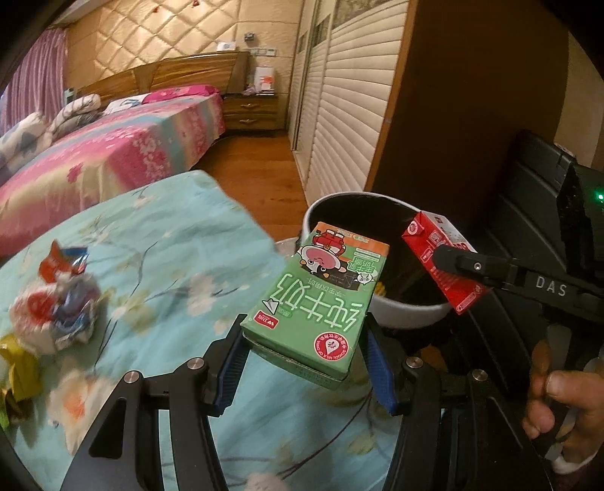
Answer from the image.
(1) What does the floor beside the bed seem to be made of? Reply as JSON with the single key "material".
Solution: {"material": "wood"}
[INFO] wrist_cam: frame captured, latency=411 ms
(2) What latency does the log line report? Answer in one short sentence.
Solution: The reported latency is 411 ms.
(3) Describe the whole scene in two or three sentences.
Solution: A green box is held between dark gripper jaws above a pale blue surface in a bedroom, with crumpled wrappers lying to the left. On the right, a hand holds another gripper device marked DAS, with a red carton at its tip near a round bin. Behind them are a bed with a colourful cover, a wooden nightstand and a white slatted wardrobe.
(4) For this photo, is the bin at pixel [411, 317] or the spot at [456, 89] closer to the camera?
Solution: I'd say the bin at pixel [411, 317].
(5) Estimate how far from the lens the spot at [458, 79] is. Report lengths in meters.
Solution: Somewhere near 0.238 metres.
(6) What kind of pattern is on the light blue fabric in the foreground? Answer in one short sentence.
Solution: It has a pattern of flowers and thin branches.
